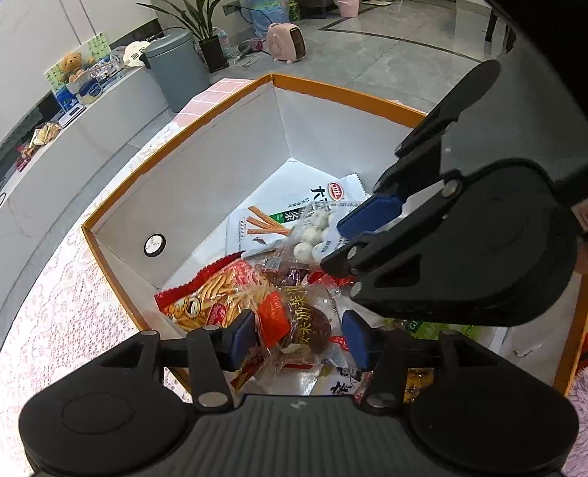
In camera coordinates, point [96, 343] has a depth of 235 mm.
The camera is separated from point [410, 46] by 1389 mm.
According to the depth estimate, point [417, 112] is 170 mm from the camera.
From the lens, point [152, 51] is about 968 mm away.
